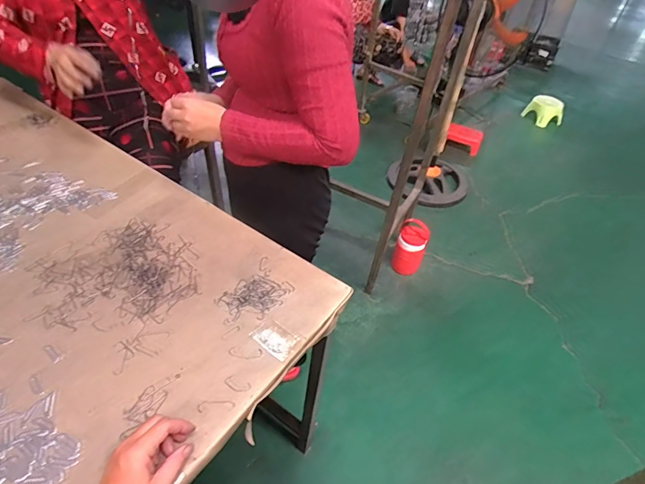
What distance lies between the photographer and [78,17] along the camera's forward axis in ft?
3.792

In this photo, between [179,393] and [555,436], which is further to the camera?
[555,436]

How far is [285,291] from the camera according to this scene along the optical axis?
689 mm

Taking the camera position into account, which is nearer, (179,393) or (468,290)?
(179,393)

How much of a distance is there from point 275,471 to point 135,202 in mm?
951

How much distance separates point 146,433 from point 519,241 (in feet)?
7.117

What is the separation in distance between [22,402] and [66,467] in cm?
11.4

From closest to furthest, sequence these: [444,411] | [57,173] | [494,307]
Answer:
1. [57,173]
2. [444,411]
3. [494,307]

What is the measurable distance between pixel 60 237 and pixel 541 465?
1440mm

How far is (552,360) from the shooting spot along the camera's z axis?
1.621 m

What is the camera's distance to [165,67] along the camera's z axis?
1.258 metres

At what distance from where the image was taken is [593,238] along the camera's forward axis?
7.234 feet

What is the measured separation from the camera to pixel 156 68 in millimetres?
1238

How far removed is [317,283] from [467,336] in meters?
1.163

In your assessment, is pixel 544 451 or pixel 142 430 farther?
pixel 544 451

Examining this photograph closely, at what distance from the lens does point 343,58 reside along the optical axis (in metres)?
0.612

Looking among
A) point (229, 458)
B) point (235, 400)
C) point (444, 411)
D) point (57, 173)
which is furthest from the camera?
point (444, 411)

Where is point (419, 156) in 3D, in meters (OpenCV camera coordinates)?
(0.431, -0.382, 1.783)

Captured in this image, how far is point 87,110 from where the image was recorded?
46.68 inches

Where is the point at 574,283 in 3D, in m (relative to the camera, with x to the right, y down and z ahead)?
(1.232, 0.203, 1.951)

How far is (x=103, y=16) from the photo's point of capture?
1156 mm

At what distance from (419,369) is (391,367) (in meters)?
0.109

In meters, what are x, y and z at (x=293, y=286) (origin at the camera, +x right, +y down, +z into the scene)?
(-0.051, 0.078, 0.701)
